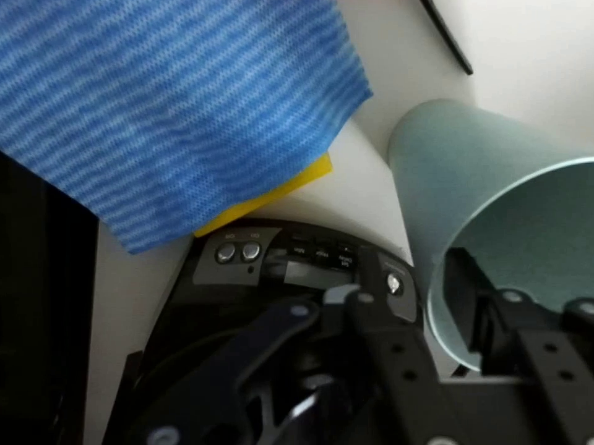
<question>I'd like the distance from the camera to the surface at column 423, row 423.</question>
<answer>Somewhere near 7.2 cm.</answer>
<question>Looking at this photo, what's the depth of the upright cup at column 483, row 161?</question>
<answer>Maybe 14.6 cm.</answer>
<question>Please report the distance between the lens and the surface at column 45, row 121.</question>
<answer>The surface at column 45, row 121 sits about 19.6 cm away.</answer>
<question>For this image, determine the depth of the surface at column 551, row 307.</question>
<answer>17.7 cm or so.</answer>
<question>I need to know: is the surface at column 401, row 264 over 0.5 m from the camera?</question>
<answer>Nope.</answer>
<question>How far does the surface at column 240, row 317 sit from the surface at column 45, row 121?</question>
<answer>Around 13.0 cm.</answer>
